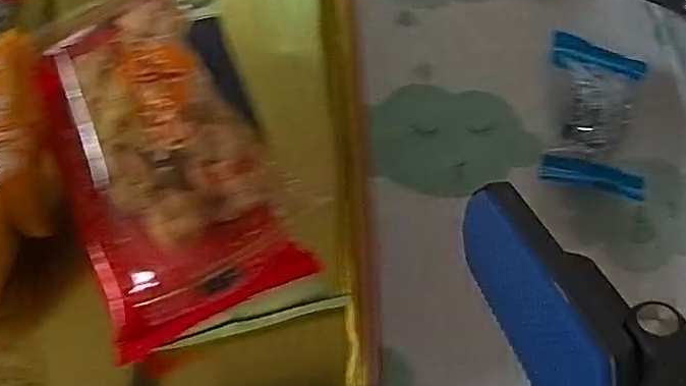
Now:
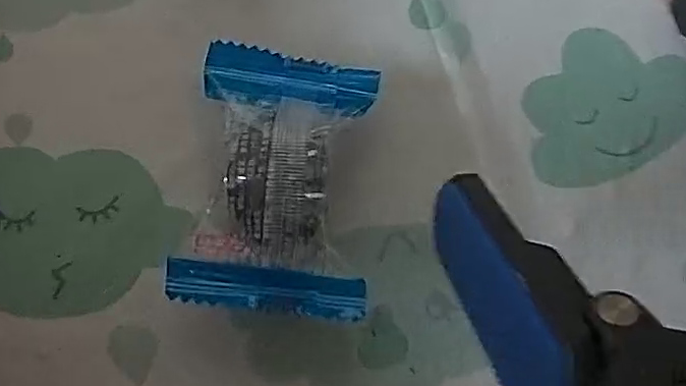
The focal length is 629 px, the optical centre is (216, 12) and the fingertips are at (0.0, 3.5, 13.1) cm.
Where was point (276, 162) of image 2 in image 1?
[602, 103]
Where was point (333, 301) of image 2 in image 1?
[629, 189]
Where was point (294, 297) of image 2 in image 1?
[610, 184]
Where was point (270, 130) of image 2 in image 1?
[597, 85]
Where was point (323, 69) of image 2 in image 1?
[616, 57]
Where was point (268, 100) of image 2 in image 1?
[593, 68]
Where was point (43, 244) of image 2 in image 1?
[445, 149]
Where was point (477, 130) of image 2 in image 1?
out of view
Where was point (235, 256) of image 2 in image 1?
[580, 155]
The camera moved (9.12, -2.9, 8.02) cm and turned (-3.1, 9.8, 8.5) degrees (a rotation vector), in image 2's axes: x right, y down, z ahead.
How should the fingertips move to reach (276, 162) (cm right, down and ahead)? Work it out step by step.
Match in image 1: (602, 103)
Lens distortion: too large to triangulate
Estimated depth ≈ 13.1 cm
Right of the camera = (x - centre x) × depth / focal length = (276 - 216) × 13.1 / 629 = 1.2 cm
Down from the camera = (y - centre y) × depth / focal length = (162 - 12) × 13.1 / 629 = 3.1 cm
Offset = (right, down, depth) - fingertips = (1.2, 3.1, 13.1) - (0.0, 3.5, 13.1) = (1.2, -0.4, 0.0) cm
Between the fingers? yes
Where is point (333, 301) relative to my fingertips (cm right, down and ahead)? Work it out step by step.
Match in image 1: (629, 189)
Lens distortion: noticeable, but triangulation still works here
Without the rotation = (629, 189) rotated by (3.1, -9.8, -8.5) degrees = (503, 90)
Shift in y = 90 - 301 = -211 px
Pixels from centre = 90 - 12 = 78 px
Depth = (focal length × move down - pixels from centre × move ahead) / shift = (629 × (-2.9) - 78 × 8.02) / (-211) = (-1824.1 - 625.56) / (-211) = -2449.66 / (-211) = 11.6 cm
Right of the camera ≈ 2.4 cm
Down from the camera ≈ 5.8 cm
Offset = (right, down, depth) - fingertips = (2.4, 5.8, 11.6) - (0.0, 3.5, 13.1) = (2.4, 2.3, -1.5) cm
Between the fingers? no
